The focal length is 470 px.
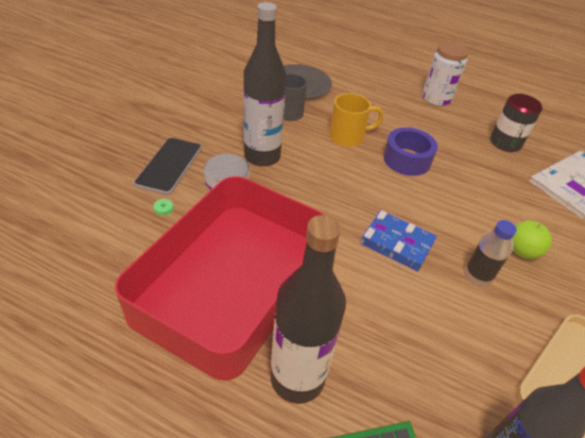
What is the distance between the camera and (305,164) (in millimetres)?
954

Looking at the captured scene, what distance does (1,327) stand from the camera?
661mm

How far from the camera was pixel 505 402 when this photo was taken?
0.632m

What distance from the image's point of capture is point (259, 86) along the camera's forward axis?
2.660ft

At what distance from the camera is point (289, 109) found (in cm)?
103.3

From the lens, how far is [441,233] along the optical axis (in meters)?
0.846

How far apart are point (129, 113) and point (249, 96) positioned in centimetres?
34.2

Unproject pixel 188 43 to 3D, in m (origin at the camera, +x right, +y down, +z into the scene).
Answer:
(-0.280, -0.474, 1.272)

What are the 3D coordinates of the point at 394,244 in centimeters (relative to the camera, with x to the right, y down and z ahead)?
(17.4, 4.2, 78.9)

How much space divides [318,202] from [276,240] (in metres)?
0.128

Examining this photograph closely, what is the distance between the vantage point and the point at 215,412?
599 millimetres

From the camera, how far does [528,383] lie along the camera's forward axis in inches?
25.58

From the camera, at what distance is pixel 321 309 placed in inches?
18.50

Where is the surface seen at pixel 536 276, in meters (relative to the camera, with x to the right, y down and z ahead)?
(0.420, 0.098, 0.791)

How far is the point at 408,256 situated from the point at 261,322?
29.3 cm
